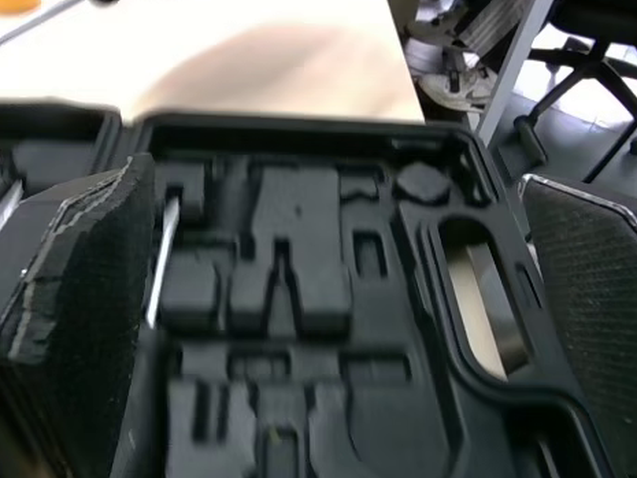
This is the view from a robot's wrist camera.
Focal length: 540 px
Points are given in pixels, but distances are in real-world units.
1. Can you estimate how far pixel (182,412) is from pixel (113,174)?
Close to 4.9 inches.
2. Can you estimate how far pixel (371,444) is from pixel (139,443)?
Close to 3.3 inches.
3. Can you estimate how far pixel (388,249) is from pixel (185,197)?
Close to 4.0 inches.
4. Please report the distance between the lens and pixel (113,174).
About 3.4 inches.
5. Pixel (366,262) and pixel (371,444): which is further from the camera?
Pixel (366,262), by depth.
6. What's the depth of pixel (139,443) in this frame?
Depth: 7.4 inches.
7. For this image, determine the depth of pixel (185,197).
It's 10.1 inches away.
